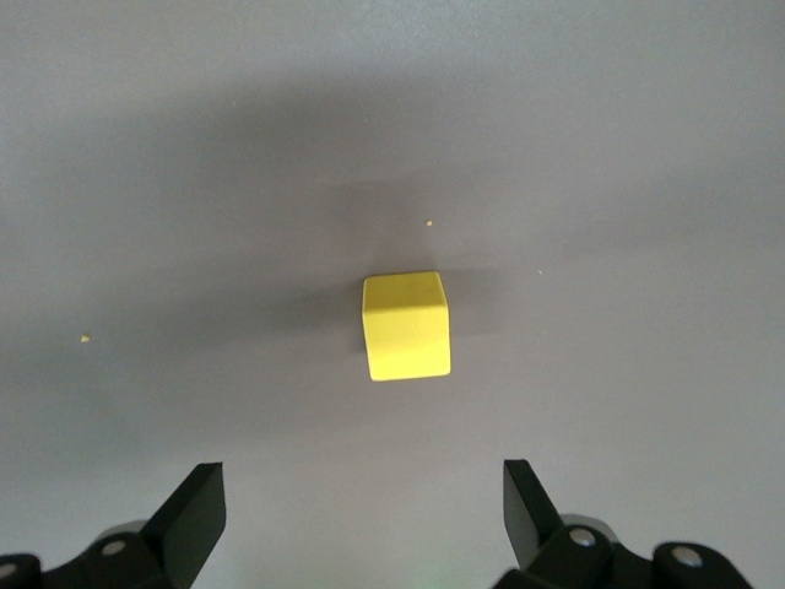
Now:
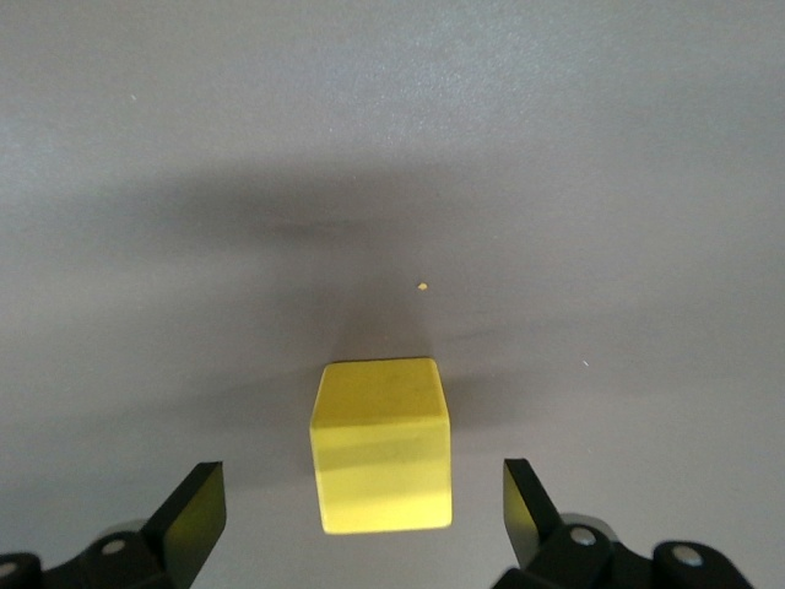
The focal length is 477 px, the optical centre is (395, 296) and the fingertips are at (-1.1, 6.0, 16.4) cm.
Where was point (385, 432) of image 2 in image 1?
[409, 316]
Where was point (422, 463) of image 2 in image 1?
[432, 335]
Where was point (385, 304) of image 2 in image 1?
[404, 235]
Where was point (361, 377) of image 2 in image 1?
[390, 284]
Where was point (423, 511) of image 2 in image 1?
[433, 364]
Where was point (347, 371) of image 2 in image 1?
[380, 280]
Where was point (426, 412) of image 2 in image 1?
[433, 303]
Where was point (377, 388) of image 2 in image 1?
[401, 290]
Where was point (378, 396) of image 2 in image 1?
[402, 295]
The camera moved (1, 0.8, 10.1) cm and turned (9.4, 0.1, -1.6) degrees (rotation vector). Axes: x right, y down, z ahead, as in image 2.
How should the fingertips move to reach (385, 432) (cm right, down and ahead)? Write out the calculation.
Same point in image 1: (409, 316)
Lens distortion: small
With the camera's turn undone = (409, 316) rotated by (-9.4, -0.1, 1.6) degrees = (407, 396)
Parallax in y = 396 - 432 = -36 px
Pixels from centre = 396 - 296 = 100 px
Depth = (focal length · move down - pixels from centre · move ahead) / parallax = (477 · 0.8 - 100 · 10.1) / (-36) = (381.6 - 1010) / (-36) = -628.4 / (-36) = 17.5 cm
Right of the camera = (x - centre x) · depth / focal length = (385 - 395) · 17.5 / 477 = -0.4 cm
Down from the camera = (y - centre y) · depth / focal length = (432 - 296) · 17.5 / 477 = 5.0 cm
From the fingertips = (right, down, depth) - fingertips = (-0.4, 5.0, 17.5) - (-1.1, 6.0, 16.4) = (0.7, -1.0, 1.1) cm
Between the fingers? maybe
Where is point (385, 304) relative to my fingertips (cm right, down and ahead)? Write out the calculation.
Same point in image 1: (404, 235)
Lens distortion: small
With the camera's turn undone = (404, 235) rotated by (-9.4, -0.1, 1.6) degrees = (404, 314)
Parallax in x = 404 - 385 = 19 px
Pixels from centre = 404 - 395 = 9 px
Depth = (focal length · move right - pixels from centre · move ahead) / parallax = (477 · 1 - 9 · 10.1) / 19 = (477 - 90.9) / 19 = 386.1 / 19 = 20.3 cm
Right of the camera = (x - centre x) · depth / focal length = (385 - 395) · 20.3 / 477 = -0.4 cm
Down from the camera = (y - centre y) · depth / focal length = (304 - 296) · 20.3 / 477 = 0.3 cm
From the fingertips = (right, down, depth) - fingertips = (-0.4, 0.3, 20.3) - (-1.1, 6.0, 16.4) = (0.7, -5.7, 3.9) cm
Between the fingers? no
